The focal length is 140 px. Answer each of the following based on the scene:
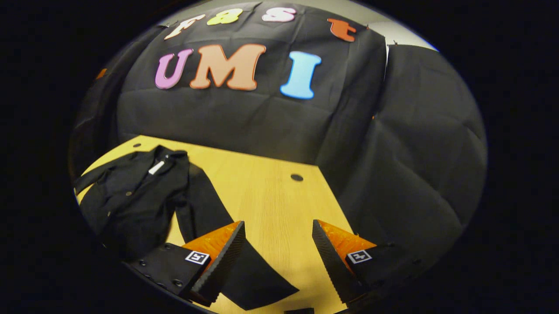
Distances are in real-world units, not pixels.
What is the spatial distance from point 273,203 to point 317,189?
218 millimetres

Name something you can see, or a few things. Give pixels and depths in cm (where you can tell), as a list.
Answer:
- black cloth wall (244, 117): 68.0 cm
- light wooden table (270, 196): 46.2 cm
- black buttoned garment (131, 196)

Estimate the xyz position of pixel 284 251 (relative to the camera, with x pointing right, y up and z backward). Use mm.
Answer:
(18, -207, -275)

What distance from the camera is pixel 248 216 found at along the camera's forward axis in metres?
0.361

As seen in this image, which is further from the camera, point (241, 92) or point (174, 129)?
point (174, 129)

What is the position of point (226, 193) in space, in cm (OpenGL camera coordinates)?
(-15.9, -8.0, -42.9)

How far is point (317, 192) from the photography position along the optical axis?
20.87 inches

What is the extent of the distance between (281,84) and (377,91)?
22.05 inches

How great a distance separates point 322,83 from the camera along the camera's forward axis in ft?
1.862

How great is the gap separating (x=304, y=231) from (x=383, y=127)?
2.433 ft

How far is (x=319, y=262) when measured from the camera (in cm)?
25.4

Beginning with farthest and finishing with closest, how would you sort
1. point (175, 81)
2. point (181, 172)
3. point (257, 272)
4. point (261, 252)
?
1. point (175, 81)
2. point (181, 172)
3. point (261, 252)
4. point (257, 272)

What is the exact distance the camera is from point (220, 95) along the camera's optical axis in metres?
0.604

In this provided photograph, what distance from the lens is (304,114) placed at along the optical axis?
2.186ft

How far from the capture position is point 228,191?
43.8 cm

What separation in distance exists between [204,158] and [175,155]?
0.148m

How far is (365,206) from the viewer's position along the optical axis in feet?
2.318

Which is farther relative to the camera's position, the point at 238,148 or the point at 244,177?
the point at 238,148
